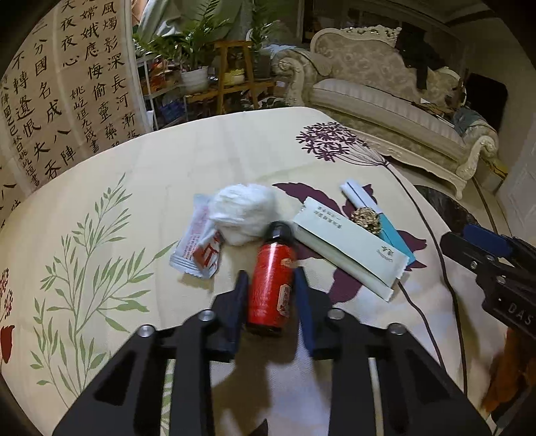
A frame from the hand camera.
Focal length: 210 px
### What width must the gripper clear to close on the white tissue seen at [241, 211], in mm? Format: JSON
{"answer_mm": 41}

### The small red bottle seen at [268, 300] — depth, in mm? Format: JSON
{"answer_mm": 100}

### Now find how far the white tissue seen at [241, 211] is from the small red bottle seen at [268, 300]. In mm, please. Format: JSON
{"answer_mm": 54}

